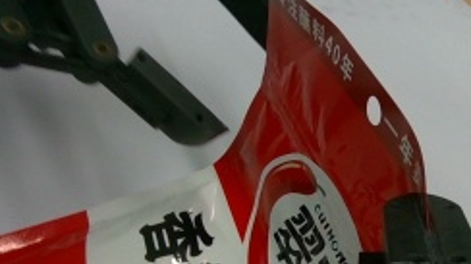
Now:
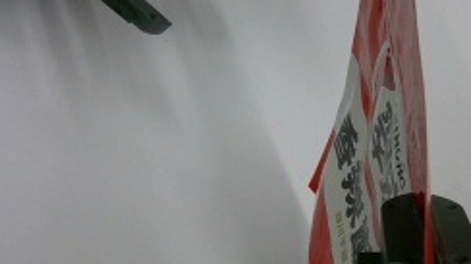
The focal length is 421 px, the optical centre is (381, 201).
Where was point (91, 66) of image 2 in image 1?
[39, 168]
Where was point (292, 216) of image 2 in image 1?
out of view
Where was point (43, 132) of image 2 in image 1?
out of view
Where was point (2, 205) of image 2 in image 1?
out of view
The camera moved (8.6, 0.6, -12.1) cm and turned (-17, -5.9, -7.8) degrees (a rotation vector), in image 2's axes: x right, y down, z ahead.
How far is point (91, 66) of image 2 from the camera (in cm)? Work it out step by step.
Match in image 1: (39, 168)
Lens distortion: small
With the camera's turn undone = (39, 168) rotated by (17, 5.9, 7.8) degrees = (97, -2)
Disparity in y = -2 - 66 = -68 px
Pixels from centre = -2 - 201 = -203 px
Depth = (focal length * move down - pixels from centre * move ahead) / disparity = (421 * 0.6 - (-203) * (-12.1)) / (-68) = (252.6 - 2456.3) / (-68) = -2203.7 / (-68) = 32.4 cm
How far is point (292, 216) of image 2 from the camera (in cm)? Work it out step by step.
Match in image 1: out of view, so can't triangulate
Depth ~ 33.2 cm
